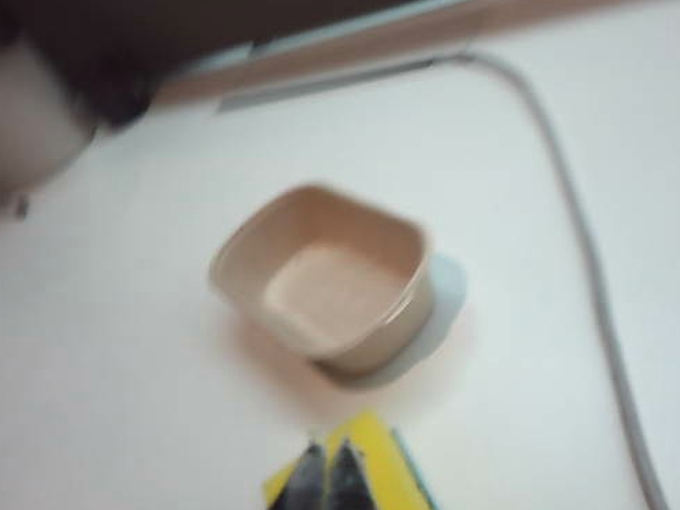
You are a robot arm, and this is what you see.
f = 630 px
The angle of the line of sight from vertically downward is 54°.
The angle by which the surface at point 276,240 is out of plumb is 18°.
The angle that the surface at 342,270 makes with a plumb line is 88°.
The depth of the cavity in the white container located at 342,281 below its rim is 1.8 inches.
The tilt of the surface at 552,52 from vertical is 90°.
